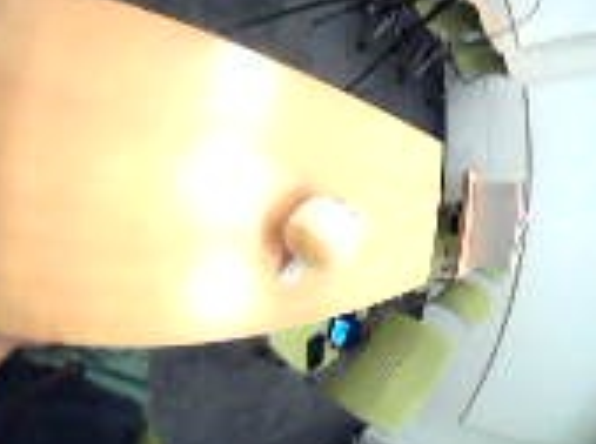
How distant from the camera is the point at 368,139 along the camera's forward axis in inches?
21.90

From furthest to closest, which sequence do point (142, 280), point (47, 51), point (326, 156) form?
point (326, 156), point (142, 280), point (47, 51)

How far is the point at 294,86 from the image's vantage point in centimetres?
40.8

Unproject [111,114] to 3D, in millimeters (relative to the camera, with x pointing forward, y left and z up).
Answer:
(245, 218, 121)

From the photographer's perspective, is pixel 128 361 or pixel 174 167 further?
pixel 128 361

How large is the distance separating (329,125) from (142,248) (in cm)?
37.7

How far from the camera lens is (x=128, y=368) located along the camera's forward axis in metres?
0.481

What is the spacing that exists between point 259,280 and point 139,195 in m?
0.230

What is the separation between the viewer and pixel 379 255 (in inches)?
25.61

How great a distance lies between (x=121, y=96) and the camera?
0.248 meters

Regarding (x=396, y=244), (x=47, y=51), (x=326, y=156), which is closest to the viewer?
(x=47, y=51)

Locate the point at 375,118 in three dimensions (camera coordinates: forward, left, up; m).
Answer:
(0.562, -0.180, 0.223)

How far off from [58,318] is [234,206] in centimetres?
29.1

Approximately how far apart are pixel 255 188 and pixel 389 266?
1.498ft

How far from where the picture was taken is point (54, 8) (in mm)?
158

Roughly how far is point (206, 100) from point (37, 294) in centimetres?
34.2

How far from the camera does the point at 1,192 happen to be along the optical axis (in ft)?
0.585

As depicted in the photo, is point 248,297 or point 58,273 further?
point 248,297

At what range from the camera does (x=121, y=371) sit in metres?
0.459

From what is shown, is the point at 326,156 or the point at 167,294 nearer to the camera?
the point at 167,294

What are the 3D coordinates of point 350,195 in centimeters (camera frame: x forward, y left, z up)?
(54.3, -10.8, 5.1)

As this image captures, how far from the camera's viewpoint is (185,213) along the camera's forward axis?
33.4cm

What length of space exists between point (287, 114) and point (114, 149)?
0.886 feet
